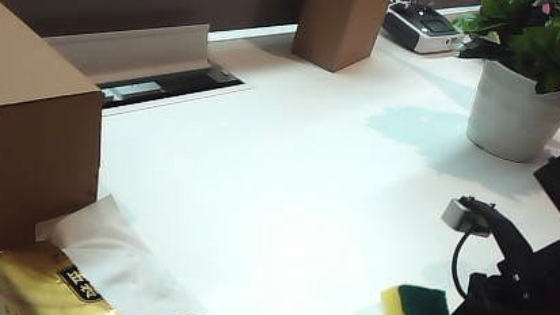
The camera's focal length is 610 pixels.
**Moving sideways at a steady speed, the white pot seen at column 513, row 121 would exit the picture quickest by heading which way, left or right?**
right

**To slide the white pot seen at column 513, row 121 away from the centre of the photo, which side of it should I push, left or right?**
left

